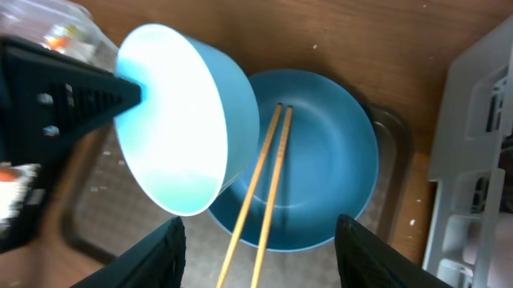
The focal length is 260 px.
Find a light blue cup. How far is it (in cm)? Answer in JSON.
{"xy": [187, 132], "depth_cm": 22.1}
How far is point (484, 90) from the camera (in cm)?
24.8
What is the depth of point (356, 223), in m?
0.084
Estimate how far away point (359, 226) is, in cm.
8.2
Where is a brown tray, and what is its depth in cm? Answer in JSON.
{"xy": [113, 215], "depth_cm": 35.1}
